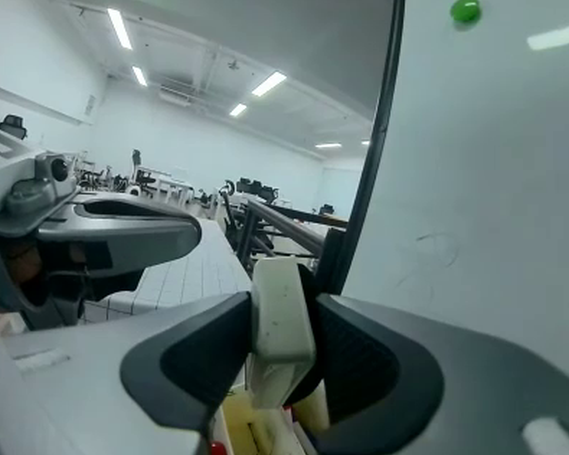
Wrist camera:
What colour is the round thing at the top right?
Bright green
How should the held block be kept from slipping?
Keep both fingers pressed evenly against its sides until it is resting on a surface.
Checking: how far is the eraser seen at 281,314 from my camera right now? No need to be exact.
Looks like 98 mm.
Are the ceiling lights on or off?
The ceiling lights are on.
